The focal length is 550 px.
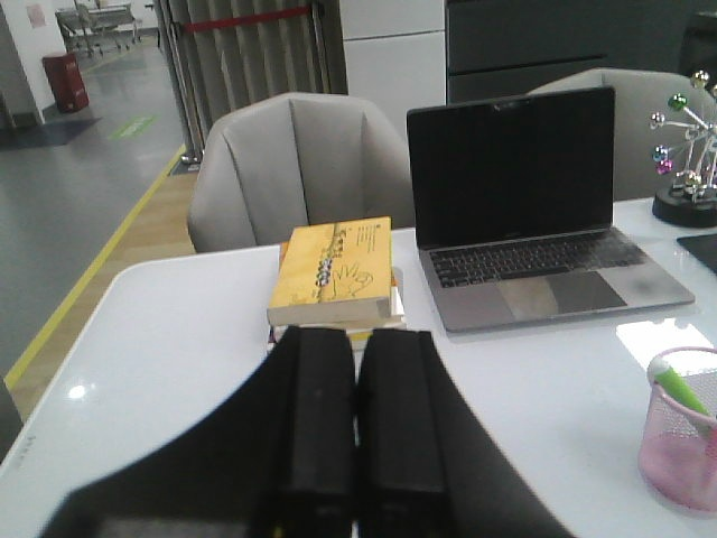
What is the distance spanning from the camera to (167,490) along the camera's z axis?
6.4cm

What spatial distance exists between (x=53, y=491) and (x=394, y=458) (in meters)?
0.559

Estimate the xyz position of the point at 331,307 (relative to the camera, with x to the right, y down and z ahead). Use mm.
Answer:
(-33, 73, 634)

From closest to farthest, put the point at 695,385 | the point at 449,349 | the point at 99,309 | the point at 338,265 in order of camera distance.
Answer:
the point at 695,385, the point at 449,349, the point at 338,265, the point at 99,309

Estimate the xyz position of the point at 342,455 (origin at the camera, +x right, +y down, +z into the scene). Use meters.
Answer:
(-0.003, 0.031, 0.080)

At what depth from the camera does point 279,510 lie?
7.3 centimetres

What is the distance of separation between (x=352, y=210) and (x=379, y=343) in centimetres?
107.8

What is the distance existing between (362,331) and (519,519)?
1.916 ft

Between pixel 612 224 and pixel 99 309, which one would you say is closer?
pixel 99 309

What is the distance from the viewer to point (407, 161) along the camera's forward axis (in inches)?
43.25

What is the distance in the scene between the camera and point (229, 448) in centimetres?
7.5

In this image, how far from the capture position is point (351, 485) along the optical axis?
7.5cm

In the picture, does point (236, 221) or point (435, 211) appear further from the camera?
point (236, 221)

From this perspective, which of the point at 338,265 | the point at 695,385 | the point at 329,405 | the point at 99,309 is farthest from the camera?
the point at 99,309

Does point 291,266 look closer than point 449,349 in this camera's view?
No

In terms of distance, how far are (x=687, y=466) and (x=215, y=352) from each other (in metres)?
0.499

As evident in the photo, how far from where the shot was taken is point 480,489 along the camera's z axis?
0.072 metres

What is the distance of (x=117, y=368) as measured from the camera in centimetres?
66.7

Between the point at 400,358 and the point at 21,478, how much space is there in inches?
22.71

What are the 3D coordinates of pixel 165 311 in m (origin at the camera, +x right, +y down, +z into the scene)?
(-0.271, 0.093, 0.771)

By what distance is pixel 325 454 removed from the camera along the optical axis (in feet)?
0.263

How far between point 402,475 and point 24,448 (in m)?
0.625

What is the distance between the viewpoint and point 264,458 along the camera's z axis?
7.5 cm
